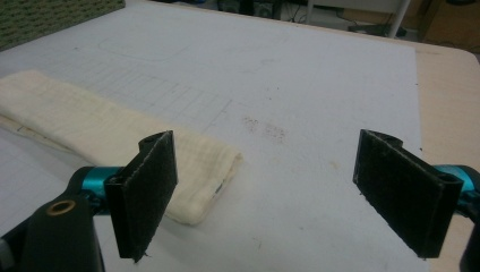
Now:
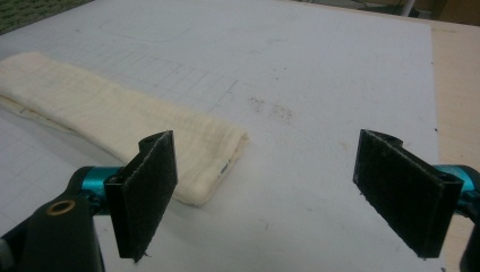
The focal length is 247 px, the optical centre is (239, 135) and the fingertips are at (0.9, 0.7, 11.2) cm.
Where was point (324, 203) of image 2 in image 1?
[315, 222]
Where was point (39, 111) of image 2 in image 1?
[36, 130]
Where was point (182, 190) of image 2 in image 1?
[178, 210]
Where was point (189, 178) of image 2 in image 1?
[185, 198]
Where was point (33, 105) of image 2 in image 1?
[31, 124]
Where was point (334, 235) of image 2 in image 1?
[325, 253]
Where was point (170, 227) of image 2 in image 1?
[165, 245]
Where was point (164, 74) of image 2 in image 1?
[161, 93]
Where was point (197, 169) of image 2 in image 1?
[193, 188]
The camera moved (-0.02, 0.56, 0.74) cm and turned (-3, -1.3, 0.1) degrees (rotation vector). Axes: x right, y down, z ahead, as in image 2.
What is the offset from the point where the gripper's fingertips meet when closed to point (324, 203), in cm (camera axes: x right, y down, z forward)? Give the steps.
Match in image 1: (315, 222)
Lens distortion: small
With the camera's turn undone = (315, 222) rotated by (3, 1.3, -0.1) degrees = (320, 208)
Shift in y = 208 - 203 = 5 px, too small to triangulate
Depth ~ 17.2 cm
Right of the camera = (x - centre x) * depth / focal length = (324 - 239) * 17.2 / 247 = 5.9 cm
Down from the camera = (y - centre y) * depth / focal length = (203 - 135) * 17.2 / 247 = 4.7 cm
From the fingertips = (right, down, depth) - fingertips = (5.9, 4.7, 17.2) - (0.9, 0.7, 11.2) = (5.0, 4.0, 6.0) cm
Would closing now pinch that exact spot? no
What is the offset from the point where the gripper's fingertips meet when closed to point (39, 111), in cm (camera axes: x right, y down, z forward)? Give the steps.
Match in image 1: (36, 130)
Lens distortion: small
With the camera's turn undone = (36, 130) rotated by (3, 1.3, -0.1) degrees = (45, 118)
Shift in y = 118 - 111 = 7 px, too small to triangulate
Depth ~ 22.3 cm
Right of the camera ~ -18.3 cm
Down from the camera ~ -2.2 cm
From the fingertips = (right, down, depth) - fingertips = (-18.3, -2.2, 22.3) - (0.9, 0.7, 11.2) = (-19.2, -2.9, 11.1) cm
Would closing now pinch that exact spot? no
